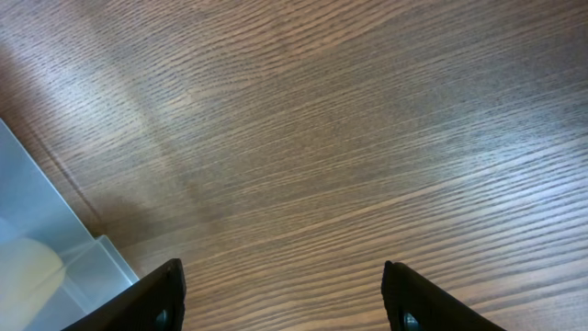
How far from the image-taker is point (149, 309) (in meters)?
0.07

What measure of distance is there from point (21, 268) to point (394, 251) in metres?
0.30

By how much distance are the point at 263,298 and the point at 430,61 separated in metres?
0.24

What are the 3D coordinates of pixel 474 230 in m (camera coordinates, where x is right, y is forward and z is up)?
(0.144, 0.233, -0.052)

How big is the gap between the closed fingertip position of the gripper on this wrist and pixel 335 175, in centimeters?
13.5

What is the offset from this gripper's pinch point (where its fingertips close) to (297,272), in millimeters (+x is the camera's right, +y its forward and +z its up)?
(5, 165, -59)

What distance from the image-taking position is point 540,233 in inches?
9.05

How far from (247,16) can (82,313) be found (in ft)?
1.01

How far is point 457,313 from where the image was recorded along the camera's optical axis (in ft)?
0.20

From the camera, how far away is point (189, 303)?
0.927 feet

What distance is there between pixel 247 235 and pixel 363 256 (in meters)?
0.10

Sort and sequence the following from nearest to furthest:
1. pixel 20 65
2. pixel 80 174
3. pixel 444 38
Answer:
1. pixel 444 38
2. pixel 20 65
3. pixel 80 174

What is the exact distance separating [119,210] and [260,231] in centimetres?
11.9

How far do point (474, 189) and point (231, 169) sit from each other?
0.18 metres

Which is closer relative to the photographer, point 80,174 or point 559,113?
point 559,113

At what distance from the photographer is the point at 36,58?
0.20 m

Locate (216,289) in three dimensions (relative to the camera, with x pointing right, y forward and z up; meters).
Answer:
(-0.069, 0.273, -0.115)

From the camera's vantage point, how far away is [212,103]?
0.685 feet

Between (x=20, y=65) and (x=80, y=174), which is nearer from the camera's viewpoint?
(x=20, y=65)

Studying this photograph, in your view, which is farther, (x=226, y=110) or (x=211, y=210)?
(x=211, y=210)

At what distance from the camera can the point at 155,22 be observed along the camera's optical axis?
19.1cm

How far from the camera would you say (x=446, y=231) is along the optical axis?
234mm

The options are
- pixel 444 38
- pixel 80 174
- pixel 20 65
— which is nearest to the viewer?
pixel 444 38

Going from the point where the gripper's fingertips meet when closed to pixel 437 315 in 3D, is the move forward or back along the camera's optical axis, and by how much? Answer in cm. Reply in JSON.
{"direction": "back", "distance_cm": 3.1}

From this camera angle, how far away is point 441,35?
18.3 centimetres

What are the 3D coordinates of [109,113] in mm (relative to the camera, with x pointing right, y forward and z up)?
(-133, 217, 37)

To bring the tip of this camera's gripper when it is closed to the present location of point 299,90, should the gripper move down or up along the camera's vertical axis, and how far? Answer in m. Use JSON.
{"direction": "up", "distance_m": 0.085}
